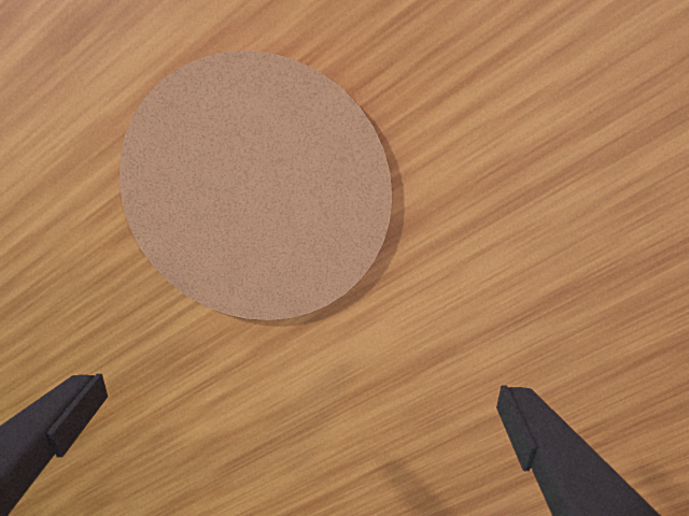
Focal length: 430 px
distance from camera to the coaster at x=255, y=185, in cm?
13.9
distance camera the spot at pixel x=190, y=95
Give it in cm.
13.0
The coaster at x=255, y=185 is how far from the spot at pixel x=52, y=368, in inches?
4.6
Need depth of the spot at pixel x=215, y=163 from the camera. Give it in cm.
13.7
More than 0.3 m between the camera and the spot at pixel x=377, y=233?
No
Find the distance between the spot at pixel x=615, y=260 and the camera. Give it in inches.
5.9
